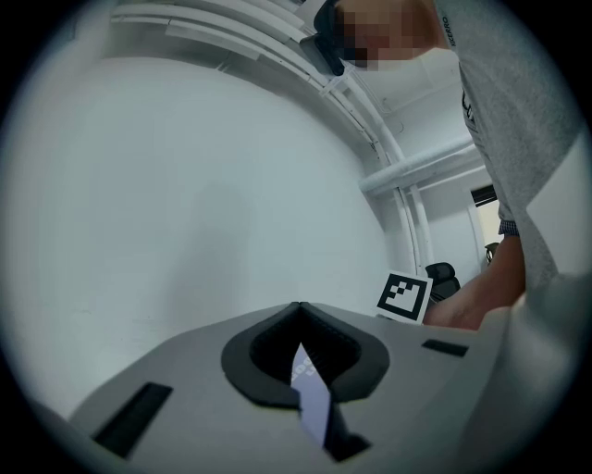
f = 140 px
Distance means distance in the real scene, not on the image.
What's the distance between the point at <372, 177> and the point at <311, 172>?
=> Approx. 80.2 centimetres.
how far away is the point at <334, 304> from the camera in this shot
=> Approx. 76.0 centimetres.
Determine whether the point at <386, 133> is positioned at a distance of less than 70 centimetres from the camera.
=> No.
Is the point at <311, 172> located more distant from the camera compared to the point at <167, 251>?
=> Yes.
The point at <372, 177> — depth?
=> Approx. 127.7 centimetres.
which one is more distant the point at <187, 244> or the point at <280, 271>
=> The point at <280, 271>.
